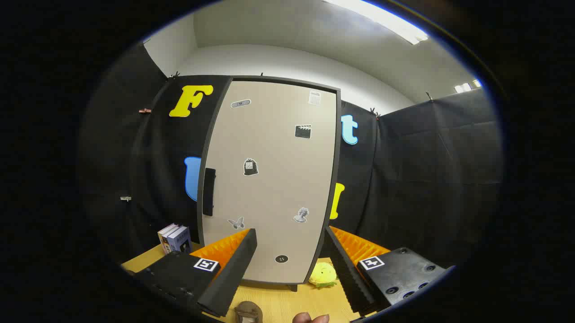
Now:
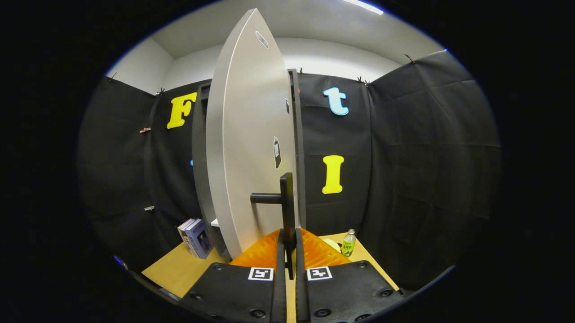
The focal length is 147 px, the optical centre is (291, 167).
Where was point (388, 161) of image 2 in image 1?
[385, 194]
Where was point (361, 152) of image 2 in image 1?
[360, 183]
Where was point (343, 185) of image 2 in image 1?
[339, 212]
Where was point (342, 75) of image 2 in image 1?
[357, 103]
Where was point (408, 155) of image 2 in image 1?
[405, 190]
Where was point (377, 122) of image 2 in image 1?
[380, 156]
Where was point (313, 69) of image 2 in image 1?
hidden
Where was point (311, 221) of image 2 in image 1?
hidden
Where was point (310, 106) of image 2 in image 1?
hidden
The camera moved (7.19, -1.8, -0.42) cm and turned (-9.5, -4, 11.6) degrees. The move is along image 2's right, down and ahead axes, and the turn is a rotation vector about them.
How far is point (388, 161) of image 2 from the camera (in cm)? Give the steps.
In image 1: (385, 194)
Lens distortion: too large to triangulate
Depth ≈ 78.2 cm
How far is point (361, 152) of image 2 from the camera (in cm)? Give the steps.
In image 1: (360, 183)
Lens distortion: too large to triangulate
Depth ≈ 88.2 cm
